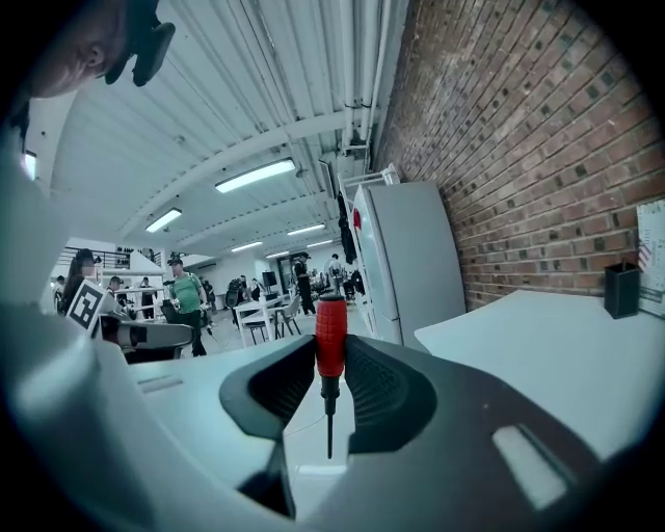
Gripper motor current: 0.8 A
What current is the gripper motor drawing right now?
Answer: 0.8 A
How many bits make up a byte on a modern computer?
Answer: Eight
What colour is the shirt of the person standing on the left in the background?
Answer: Green
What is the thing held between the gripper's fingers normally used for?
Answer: Turning screws
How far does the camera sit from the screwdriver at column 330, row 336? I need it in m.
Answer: roughly 0.10 metres
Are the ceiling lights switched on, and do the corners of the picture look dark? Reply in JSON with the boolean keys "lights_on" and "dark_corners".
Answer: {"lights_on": true, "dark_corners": true}
